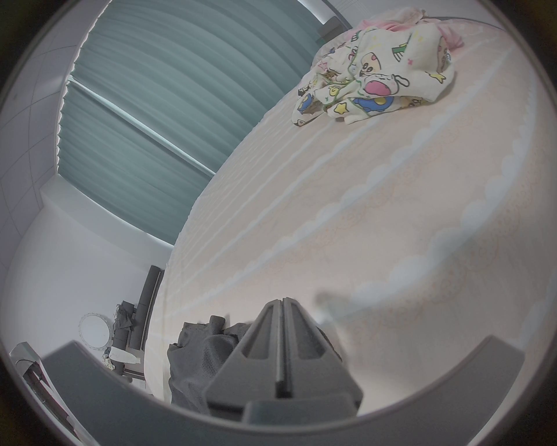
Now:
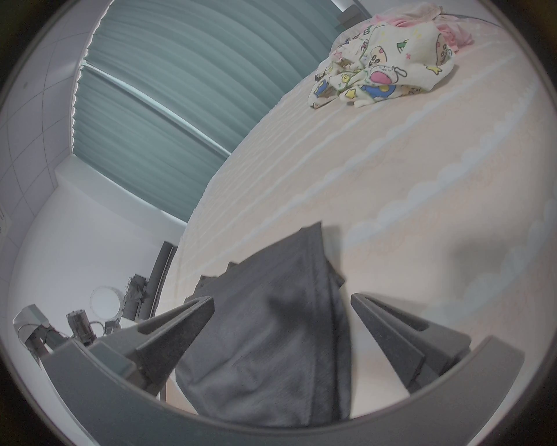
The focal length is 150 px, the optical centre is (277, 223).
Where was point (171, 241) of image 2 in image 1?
[158, 265]
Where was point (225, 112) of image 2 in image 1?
[208, 131]
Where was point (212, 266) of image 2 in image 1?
[196, 309]
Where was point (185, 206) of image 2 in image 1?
[171, 229]
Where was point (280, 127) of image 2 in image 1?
[263, 147]
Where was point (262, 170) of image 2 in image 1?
[245, 197]
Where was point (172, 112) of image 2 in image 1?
[155, 132]
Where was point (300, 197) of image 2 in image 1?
[288, 240]
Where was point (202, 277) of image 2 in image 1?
[186, 324]
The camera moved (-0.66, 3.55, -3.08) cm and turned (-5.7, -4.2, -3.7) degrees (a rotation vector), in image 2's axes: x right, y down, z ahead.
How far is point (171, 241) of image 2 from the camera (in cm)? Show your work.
In image 1: (158, 265)
Lens distortion: too large to triangulate
Depth by eye ≈ 206.3 cm
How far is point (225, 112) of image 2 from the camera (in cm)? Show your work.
In image 1: (208, 131)
Lens distortion: too large to triangulate
Depth by eye ≈ 119.2 cm
